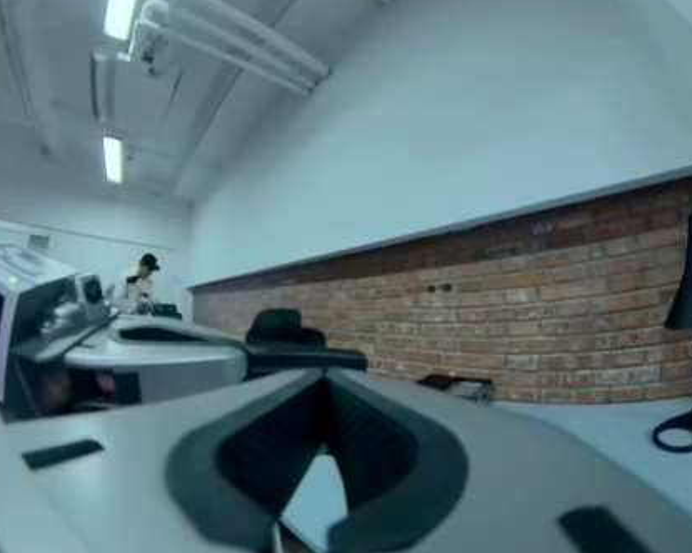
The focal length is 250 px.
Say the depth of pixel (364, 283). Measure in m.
About 1.287 m
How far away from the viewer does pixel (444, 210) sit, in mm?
About 869 mm
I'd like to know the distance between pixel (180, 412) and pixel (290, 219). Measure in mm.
About 1607 mm
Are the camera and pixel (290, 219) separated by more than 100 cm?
Yes
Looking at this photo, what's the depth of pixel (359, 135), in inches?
About 46.9 in
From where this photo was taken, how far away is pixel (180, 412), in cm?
About 6.3 cm
